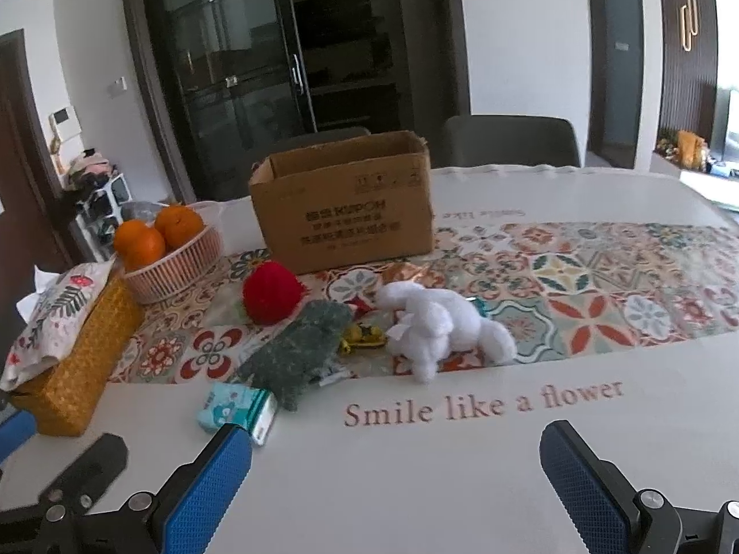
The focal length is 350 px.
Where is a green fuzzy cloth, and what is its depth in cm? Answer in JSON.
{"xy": [285, 364], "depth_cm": 32.9}
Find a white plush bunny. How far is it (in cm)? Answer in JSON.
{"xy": [438, 322], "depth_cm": 31.4}
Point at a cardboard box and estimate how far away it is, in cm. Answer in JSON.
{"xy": [352, 201], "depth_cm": 43.1}
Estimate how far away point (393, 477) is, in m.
0.27
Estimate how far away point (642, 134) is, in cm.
211.4
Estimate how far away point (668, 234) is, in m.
0.50
